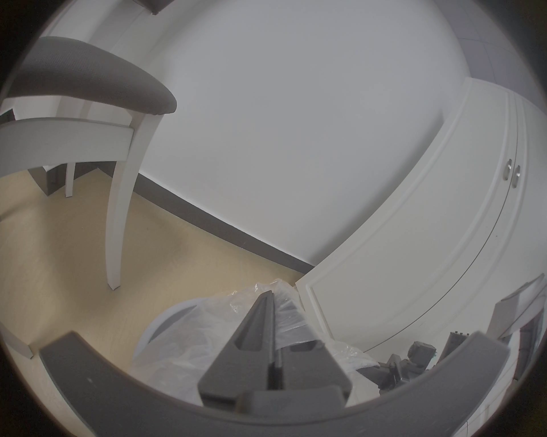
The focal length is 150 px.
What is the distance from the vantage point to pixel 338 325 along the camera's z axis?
1.411ft

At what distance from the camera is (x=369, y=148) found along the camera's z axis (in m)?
0.60

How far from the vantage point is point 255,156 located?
53.7cm

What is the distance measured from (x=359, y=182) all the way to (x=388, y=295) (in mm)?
553

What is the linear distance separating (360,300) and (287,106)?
0.74 metres

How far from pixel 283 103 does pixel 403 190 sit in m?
0.57

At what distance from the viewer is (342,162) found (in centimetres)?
61.5

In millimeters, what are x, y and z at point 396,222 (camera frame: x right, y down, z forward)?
(460, 10, 446)

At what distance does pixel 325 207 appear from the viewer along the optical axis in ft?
2.41

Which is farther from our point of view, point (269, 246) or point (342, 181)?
point (269, 246)

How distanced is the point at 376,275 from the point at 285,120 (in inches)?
25.36

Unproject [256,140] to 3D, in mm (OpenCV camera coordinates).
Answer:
(-60, -292, 504)

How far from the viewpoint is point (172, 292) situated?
0.35m

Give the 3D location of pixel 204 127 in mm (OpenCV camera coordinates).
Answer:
(-241, -324, 440)

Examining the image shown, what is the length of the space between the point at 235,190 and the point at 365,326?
2.277 feet

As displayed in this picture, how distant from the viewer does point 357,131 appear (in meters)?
0.54

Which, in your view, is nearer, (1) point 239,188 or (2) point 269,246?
(1) point 239,188

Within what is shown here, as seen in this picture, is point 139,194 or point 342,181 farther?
point 342,181

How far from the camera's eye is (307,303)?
1.875 feet

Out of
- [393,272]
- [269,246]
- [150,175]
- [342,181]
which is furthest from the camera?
[269,246]

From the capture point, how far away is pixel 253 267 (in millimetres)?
716

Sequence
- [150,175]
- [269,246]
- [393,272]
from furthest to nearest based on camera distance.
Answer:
[269,246] → [150,175] → [393,272]

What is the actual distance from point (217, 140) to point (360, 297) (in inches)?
29.63
